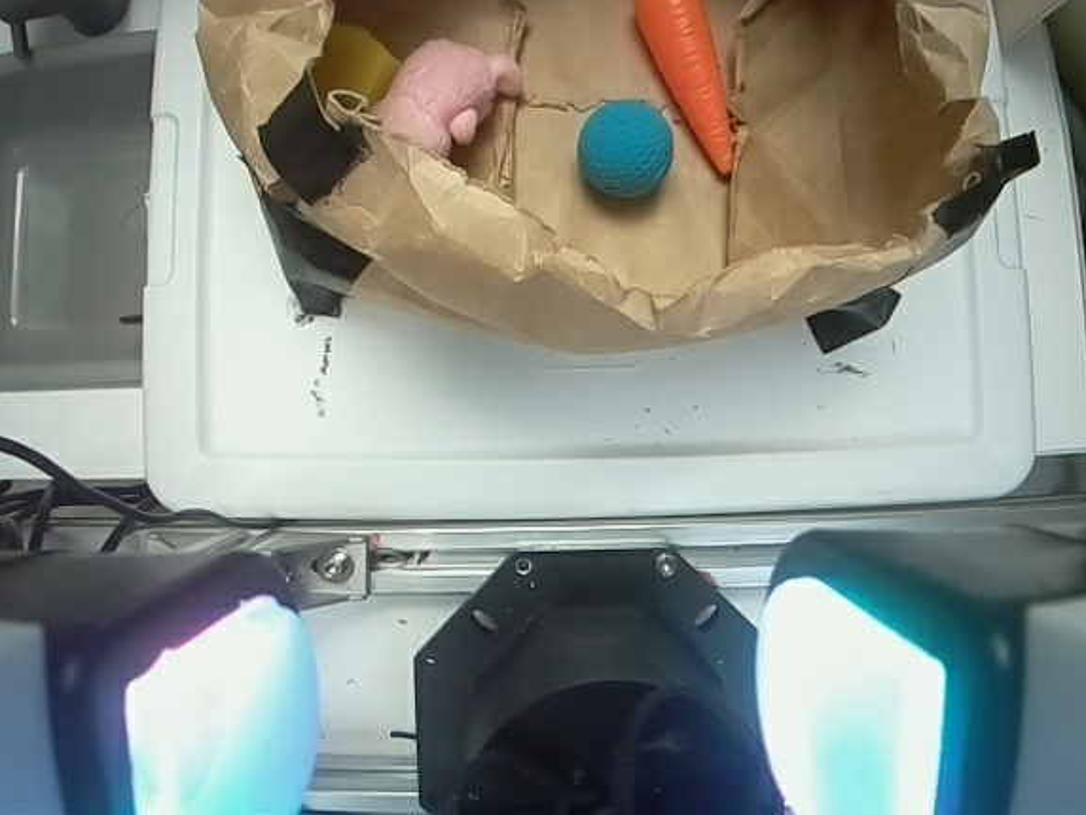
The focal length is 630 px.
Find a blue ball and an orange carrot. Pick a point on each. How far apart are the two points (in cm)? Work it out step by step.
Blue ball: pixel (622, 146), depth ≈ 26.0 cm
Orange carrot: pixel (681, 33), depth ≈ 26.8 cm
Gap in the image plane ≈ 6.1 cm
Depth gap = 26.8 − 26.0 = 0.8 cm
Straight-line distance = √(gap in the image plane² + depth gap²) = √(6.1² + 0.8²) = 6.2 cm
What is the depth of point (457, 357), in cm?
28.5
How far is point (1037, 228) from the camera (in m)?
0.29
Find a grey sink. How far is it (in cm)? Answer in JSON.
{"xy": [33, 230], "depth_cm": 30.9}
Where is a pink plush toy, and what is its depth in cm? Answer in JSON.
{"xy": [446, 88], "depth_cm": 25.1}
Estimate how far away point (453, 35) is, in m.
0.29
